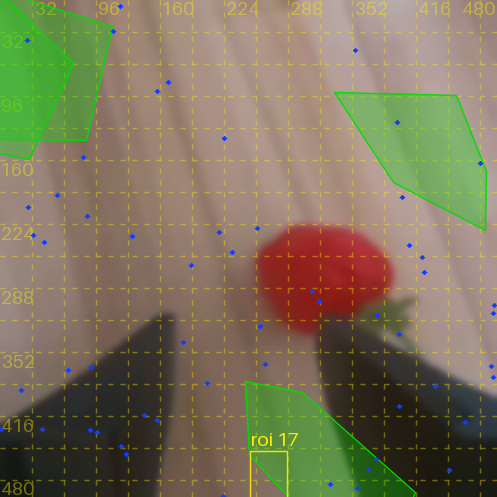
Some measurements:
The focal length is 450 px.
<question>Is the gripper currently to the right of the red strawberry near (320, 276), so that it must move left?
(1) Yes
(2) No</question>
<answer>2</answer>
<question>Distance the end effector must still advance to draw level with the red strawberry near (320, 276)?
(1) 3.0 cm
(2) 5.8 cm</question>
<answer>1</answer>
